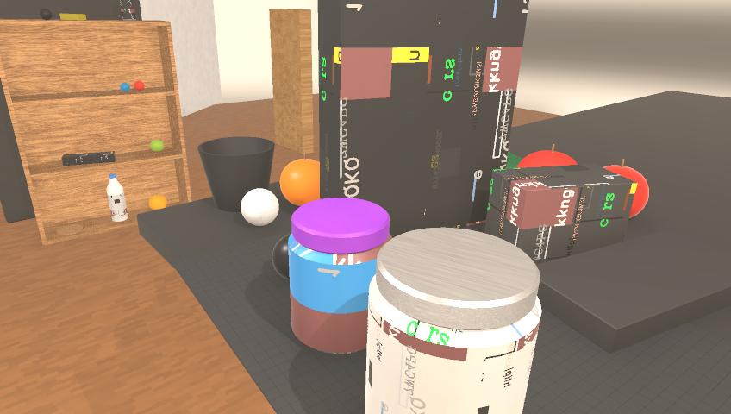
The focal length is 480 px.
The ball at x=259, y=207 is how far from the camera? I need it in mm. No need to be exact. Digits only.
527
The box at x=559, y=209 is how far from the camera? I need it in mm. No need to be exact. Digits only.
472
The jar at x=334, y=271 is how far from the camera? I need it in mm. No need to be exact. Digits only.
315
The cup at x=236, y=169 is how far from the camera? I need it in mm. No need to be exact. Digits only.
556
Pixel x=699, y=145 is how far from the camera? I need it in mm. No need to be exact. Digits only.
962
Pixel x=407, y=42 is how far from the camera? I need it in mm. No need to be exact. Digits only.
446
Depth estimate for pixel x=651, y=128, please. I need it in mm. No need to be exact. Digits only.
1103
